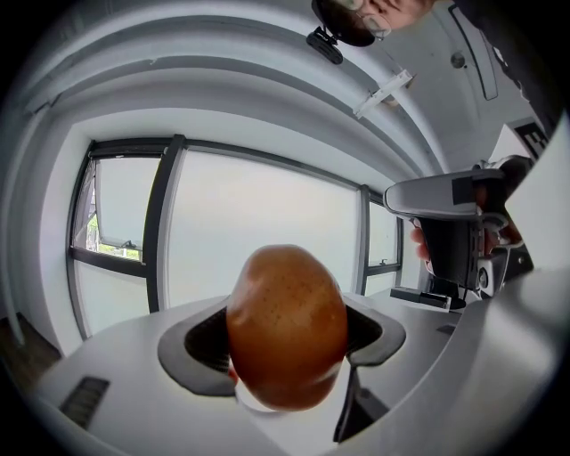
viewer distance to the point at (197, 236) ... 75.9 centimeters
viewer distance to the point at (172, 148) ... 62.4 centimeters
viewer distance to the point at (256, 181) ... 91.8 centimeters
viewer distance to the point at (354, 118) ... 71.4 centimeters
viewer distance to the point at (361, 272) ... 117.3 centimeters
